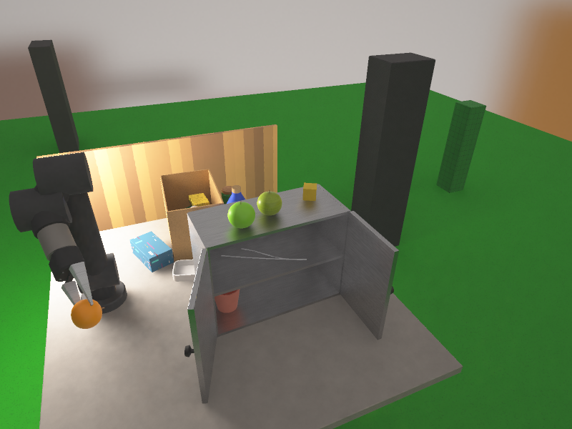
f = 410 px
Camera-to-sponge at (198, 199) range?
1.61 m
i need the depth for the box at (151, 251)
1.47 m
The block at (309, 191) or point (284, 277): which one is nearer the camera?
the block at (309, 191)
